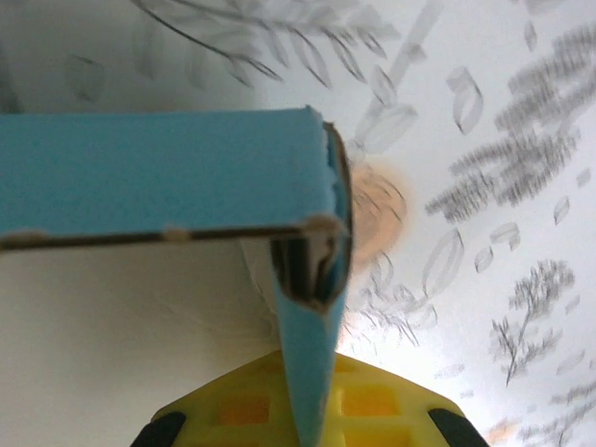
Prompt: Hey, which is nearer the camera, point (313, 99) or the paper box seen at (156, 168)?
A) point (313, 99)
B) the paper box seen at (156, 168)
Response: B

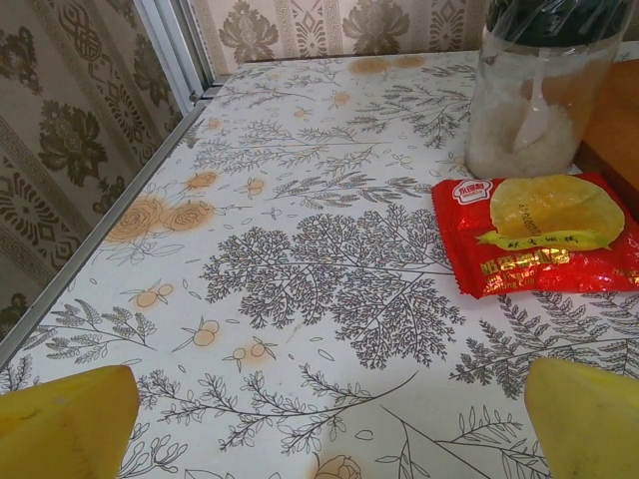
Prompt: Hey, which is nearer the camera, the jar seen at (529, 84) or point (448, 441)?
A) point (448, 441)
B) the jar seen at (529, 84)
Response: A

